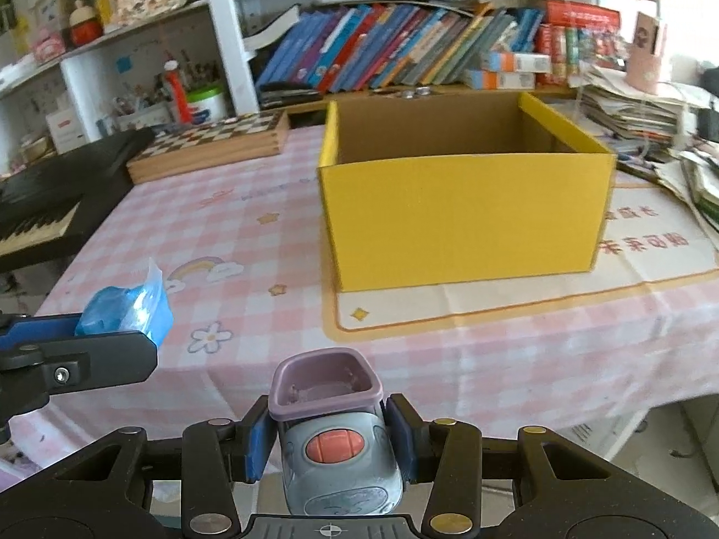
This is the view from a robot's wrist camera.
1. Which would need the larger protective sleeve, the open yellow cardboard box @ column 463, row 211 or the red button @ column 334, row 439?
the open yellow cardboard box
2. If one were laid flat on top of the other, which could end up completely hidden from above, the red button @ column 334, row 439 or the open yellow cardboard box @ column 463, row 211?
the red button
